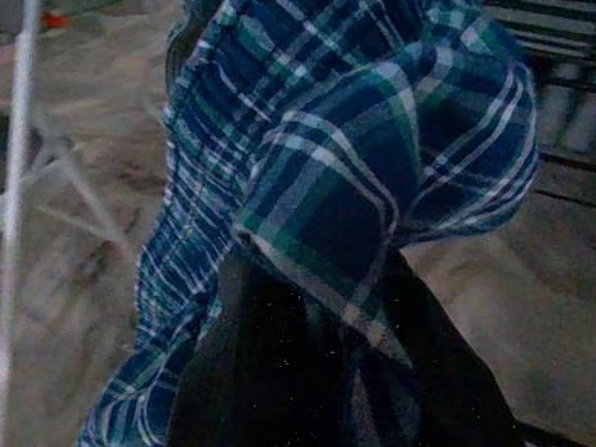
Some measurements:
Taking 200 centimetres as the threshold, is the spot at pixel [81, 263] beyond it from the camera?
No.
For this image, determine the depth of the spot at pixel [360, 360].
6.4 centimetres.
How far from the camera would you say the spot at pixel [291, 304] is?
6.3 centimetres.
